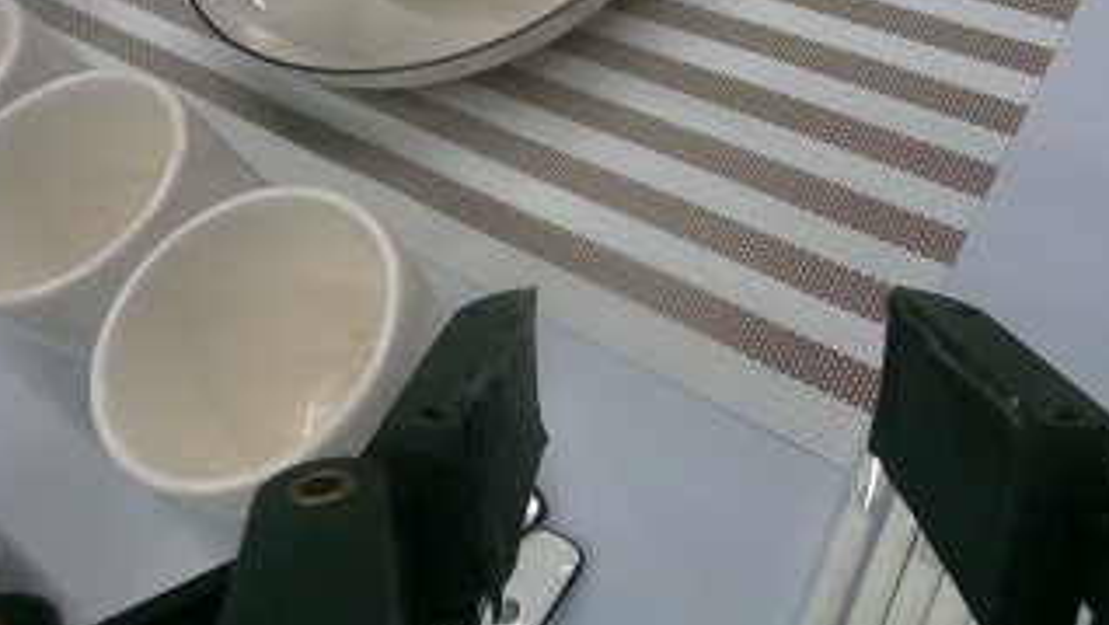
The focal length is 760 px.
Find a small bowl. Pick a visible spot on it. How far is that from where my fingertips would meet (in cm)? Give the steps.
Where the fingertips would meet: at (700, 334), depth ≈ 11.2 cm
Small bowl: at (273, 319), depth ≈ 17.4 cm
Ahead = object depth - fingertip depth = 17.4 - 11.2 = 6.2 cm
Right of the fingertips ≈ -9.3 cm
Down from the fingertips ≈ 0.0 cm
Total distance = sqrt(ahead^2 + right^2 + down^2) = sqrt(6.2^2 + (-9.3)^2 + 0.0^2) = 11.2 cm
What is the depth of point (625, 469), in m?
0.186
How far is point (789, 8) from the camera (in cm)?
24.3
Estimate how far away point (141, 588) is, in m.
0.192
